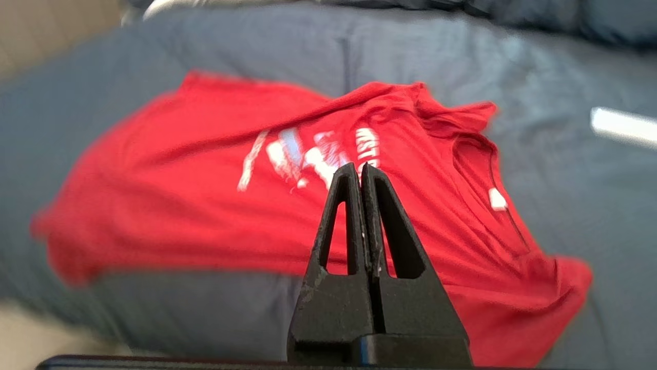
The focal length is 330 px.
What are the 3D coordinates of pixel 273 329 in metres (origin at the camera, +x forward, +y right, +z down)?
(0.330, -0.054, 0.142)

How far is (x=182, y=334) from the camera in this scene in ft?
1.179

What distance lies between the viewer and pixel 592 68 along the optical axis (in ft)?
2.237

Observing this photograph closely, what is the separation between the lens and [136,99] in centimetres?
53.8

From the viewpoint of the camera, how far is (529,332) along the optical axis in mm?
284

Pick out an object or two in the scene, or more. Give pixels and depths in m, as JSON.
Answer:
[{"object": "garment", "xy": [215, 205], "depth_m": 0.383}]

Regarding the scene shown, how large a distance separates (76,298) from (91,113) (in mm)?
278

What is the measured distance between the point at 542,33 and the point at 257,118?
784 millimetres

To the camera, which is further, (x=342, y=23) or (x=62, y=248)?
(x=342, y=23)

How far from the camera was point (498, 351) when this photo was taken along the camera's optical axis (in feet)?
0.929

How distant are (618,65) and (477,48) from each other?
0.281m

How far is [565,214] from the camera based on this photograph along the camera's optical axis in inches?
15.31

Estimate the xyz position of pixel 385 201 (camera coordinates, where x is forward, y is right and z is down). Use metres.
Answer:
(0.111, 0.019, 0.005)

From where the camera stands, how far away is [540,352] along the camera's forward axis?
27.8 centimetres

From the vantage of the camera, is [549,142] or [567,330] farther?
[549,142]

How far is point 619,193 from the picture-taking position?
0.409 metres

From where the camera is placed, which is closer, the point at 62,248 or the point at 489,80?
the point at 62,248

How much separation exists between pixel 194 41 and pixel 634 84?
2.904ft
